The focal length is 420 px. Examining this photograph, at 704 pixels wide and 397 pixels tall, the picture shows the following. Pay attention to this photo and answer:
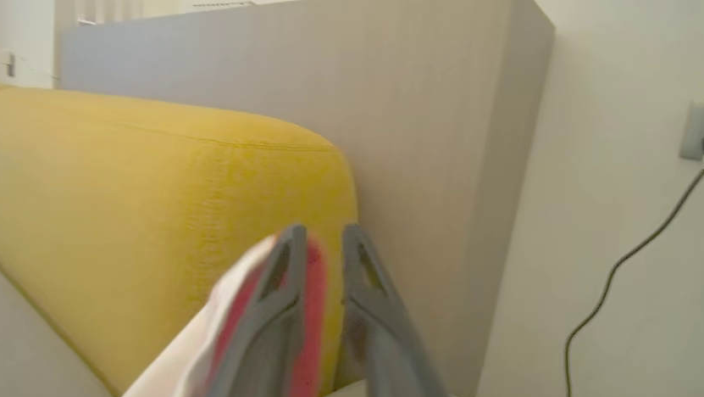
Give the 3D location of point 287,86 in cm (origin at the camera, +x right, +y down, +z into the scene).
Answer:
(-11.9, -20.7, 75.7)

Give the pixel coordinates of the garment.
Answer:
(308, 370)

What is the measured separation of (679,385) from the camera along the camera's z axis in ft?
2.180

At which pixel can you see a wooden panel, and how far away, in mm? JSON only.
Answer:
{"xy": [414, 91], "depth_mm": 612}

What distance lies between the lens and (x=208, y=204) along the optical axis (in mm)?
439

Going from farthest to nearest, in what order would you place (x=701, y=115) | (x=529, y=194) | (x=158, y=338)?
(x=529, y=194) → (x=701, y=115) → (x=158, y=338)

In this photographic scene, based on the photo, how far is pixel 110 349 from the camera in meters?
0.518

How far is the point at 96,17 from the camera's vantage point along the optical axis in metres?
1.422

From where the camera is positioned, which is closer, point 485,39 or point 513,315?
point 485,39

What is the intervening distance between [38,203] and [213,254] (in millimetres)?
452

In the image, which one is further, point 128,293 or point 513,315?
point 513,315

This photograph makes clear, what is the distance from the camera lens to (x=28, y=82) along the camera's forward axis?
153.4cm

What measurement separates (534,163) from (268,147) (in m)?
0.509

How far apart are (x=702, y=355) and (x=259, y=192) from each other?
709 mm

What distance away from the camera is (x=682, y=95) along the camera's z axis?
64.3 centimetres

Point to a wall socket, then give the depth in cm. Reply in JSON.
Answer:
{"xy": [695, 132], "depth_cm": 62.8}

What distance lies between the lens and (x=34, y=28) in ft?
4.784

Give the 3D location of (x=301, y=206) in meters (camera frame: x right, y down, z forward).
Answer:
(-0.064, 0.010, 0.520)

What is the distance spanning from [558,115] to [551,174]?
102 millimetres

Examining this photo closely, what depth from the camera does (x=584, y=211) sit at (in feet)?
2.388
